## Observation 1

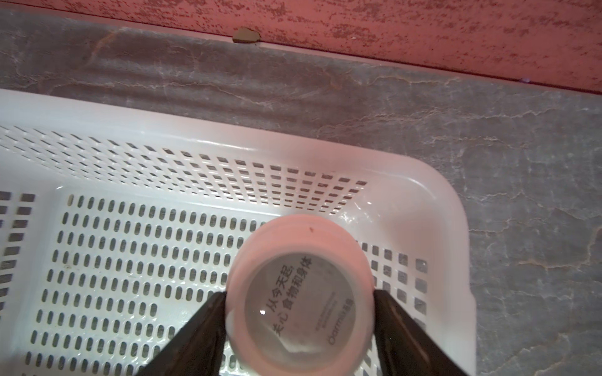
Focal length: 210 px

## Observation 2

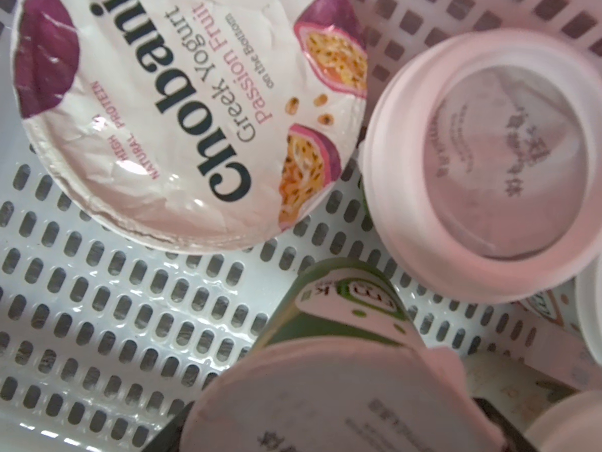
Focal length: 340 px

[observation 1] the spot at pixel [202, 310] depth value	8 cm
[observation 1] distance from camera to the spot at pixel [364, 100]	23 cm
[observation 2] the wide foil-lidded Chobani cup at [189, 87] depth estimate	10 cm
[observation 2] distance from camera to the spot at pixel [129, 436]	16 cm
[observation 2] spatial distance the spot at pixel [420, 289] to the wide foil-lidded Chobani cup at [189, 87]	13 cm
